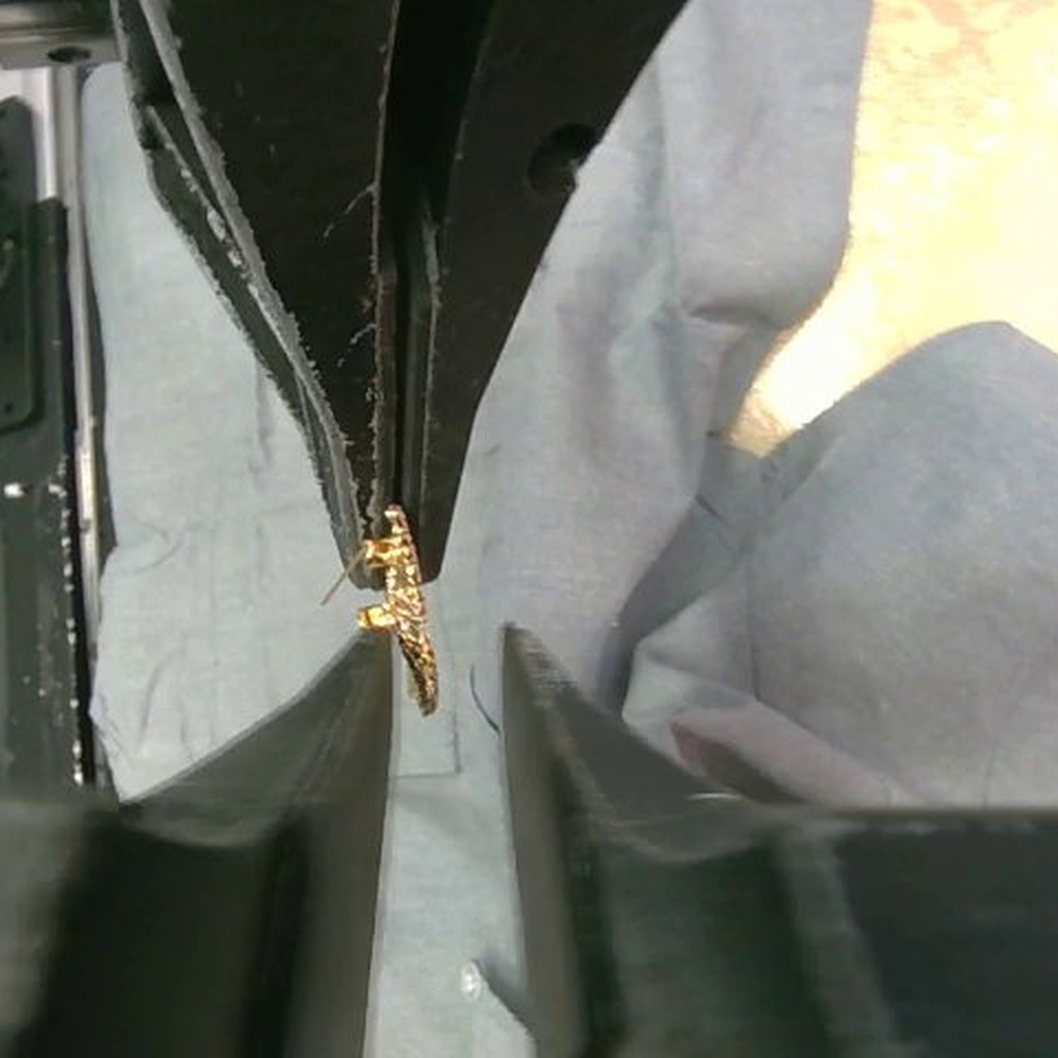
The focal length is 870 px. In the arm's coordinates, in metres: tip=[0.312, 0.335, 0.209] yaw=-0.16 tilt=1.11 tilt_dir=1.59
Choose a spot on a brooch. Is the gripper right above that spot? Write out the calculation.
Brooch: pixel (404, 613)
Going straight down, the gripper lands at: (620, 687)
Offset right in the picture ~ -0.002 m
Offset up in the picture ~ 0.004 m
Picture right, in the arm's axes = (cos(yaw), sin(yaw)) = (cos(-0.16), sin(-0.16)) = (0.987, -0.159)
Picture up, in the arm's axes = (-sin(yaw), cos(yaw)) = (0.159, 0.987)
Move = offset right * picture right + offset up * picture up = -0.002 * (0.987, -0.159) + 0.004 * (0.159, 0.987) = (-0.001, 0.004) m
New position = tip + move = (0.312, 0.335) + (-0.001, 0.004) = (0.311, 0.339) m
Length of the move = sqrt((-0.001)**2 + 0.004**2) = 0.004 m
Lined up (within 0.02 m)? 0.004 < 0.02, so yes
